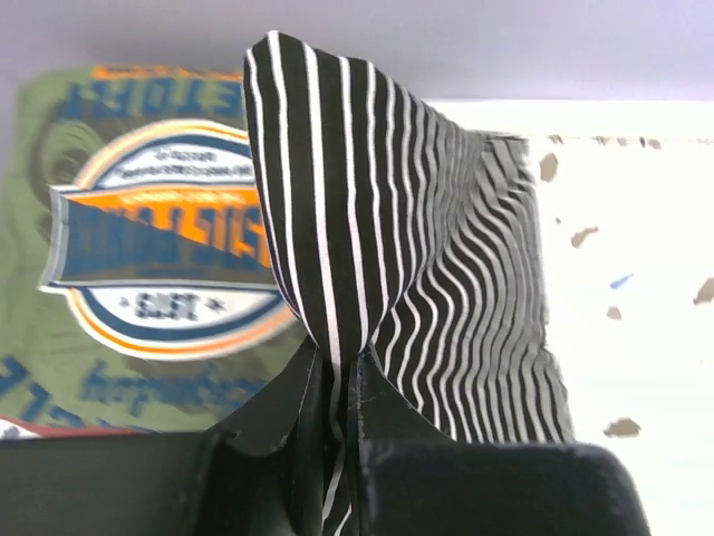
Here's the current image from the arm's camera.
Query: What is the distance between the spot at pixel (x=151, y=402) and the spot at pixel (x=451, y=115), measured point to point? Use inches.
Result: Straight line: 9.7 in.
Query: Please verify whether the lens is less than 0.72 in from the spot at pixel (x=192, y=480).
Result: Nope
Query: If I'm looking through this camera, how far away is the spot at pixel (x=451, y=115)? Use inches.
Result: Roughly 11.2 in.
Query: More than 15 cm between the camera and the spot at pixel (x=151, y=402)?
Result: Yep
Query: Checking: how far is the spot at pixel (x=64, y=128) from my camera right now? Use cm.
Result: It's 25.7 cm away.
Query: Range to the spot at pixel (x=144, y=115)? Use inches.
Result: Looks like 9.8 in.
